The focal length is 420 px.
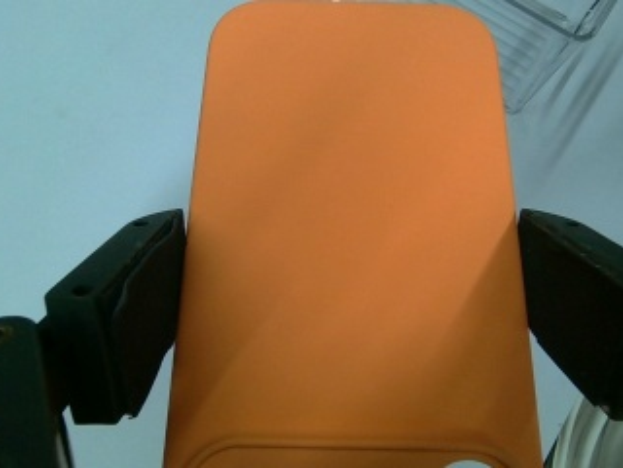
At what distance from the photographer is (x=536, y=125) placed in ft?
0.913

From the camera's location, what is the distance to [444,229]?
0.285 ft

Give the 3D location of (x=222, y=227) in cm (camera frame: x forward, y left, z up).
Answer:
(8.8, 1.8, 0.1)

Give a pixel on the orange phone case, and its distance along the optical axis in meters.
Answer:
(349,242), 0.086 meters

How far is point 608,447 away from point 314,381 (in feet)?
0.897

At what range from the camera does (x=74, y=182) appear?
26.5 cm

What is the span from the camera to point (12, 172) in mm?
266

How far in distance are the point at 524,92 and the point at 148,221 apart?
0.914 ft

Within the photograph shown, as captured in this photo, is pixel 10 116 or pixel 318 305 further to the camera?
pixel 10 116

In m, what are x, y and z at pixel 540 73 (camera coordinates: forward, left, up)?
(0.269, -0.149, 0.105)

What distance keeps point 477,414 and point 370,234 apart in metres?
0.039

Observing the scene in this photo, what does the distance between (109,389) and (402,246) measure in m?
0.058

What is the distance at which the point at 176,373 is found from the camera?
0.081m

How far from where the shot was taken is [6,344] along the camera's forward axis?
0.063m

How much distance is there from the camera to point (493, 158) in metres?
0.091

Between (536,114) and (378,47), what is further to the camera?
(536,114)

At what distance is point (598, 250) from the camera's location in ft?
0.235

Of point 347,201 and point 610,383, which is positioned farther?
point 347,201
